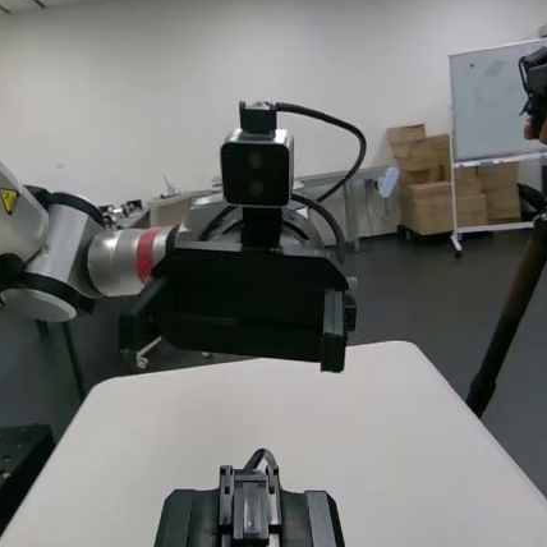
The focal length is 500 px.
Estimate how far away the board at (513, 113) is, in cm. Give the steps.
Actual size ~ 85.6 cm
Edge pixels: (508, 45), (516, 154)
Size in pixels = sqrt((516 - 508)**2 + (154 - 45)**2) = 109 px
Depth = focal length * actual size / size in pixels = 500 * 85.6 / 109 = 392.7 cm
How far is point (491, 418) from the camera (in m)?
2.03
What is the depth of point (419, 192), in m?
4.48
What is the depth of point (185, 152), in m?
4.73
